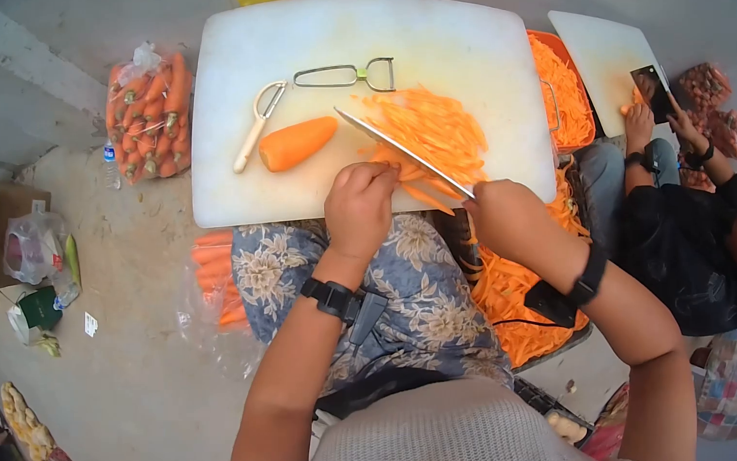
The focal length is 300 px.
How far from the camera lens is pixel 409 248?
405 millimetres

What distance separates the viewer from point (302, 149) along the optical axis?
0.356m

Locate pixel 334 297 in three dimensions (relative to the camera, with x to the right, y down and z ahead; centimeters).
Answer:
(-3.8, 7.6, 32.9)

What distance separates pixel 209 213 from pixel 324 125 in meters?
0.202

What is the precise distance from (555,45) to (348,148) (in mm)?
600

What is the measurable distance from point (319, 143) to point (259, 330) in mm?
284

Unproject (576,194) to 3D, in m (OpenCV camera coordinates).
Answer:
(0.523, -0.092, 0.615)

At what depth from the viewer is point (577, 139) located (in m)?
0.533

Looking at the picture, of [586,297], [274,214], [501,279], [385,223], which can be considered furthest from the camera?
[501,279]

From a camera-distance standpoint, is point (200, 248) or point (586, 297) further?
point (200, 248)

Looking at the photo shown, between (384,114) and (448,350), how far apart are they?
0.358 m

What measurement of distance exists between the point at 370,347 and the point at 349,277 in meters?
0.155

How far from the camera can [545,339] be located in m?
0.580

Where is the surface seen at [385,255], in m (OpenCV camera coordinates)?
(0.023, 0.034, 0.397)

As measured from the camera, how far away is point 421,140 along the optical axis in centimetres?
38.0

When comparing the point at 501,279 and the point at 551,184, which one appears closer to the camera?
the point at 551,184

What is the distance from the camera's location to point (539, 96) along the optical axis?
40.0 cm

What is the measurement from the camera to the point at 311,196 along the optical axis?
1.274 ft

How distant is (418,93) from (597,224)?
555mm

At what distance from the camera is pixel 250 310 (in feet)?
1.327

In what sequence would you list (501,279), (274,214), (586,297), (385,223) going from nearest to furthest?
1. (586,297)
2. (385,223)
3. (274,214)
4. (501,279)

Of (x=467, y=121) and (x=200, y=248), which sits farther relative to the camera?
(x=200, y=248)

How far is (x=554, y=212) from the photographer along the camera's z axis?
1.907 feet
